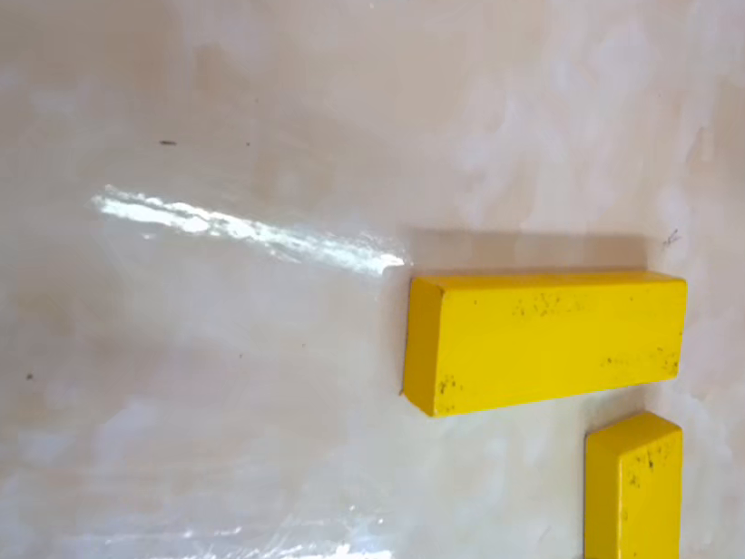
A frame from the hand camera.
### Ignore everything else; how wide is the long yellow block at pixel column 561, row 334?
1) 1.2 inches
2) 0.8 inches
1

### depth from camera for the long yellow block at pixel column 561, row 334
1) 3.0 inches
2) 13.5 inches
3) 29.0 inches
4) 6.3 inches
4

